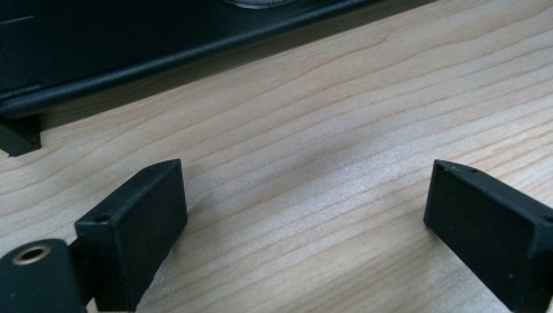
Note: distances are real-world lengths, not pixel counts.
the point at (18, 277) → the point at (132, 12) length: 0.122 m
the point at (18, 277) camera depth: 0.052 m
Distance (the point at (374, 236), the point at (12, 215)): 0.137 m
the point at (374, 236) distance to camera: 0.103 m
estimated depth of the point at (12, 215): 0.107 m
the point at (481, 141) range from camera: 0.119 m
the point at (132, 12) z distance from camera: 0.131 m
